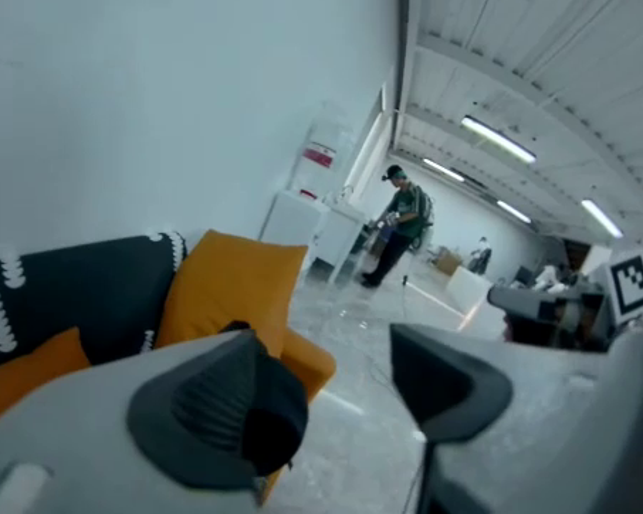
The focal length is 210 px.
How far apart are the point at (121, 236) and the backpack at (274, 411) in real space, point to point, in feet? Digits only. 1.9
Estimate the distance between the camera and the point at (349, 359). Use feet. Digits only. 4.7
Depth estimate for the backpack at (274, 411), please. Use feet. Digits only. 0.6
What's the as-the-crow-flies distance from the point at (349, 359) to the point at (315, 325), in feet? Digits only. 1.2
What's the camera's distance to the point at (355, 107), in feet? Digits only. 4.9
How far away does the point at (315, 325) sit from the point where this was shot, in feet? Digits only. 5.3
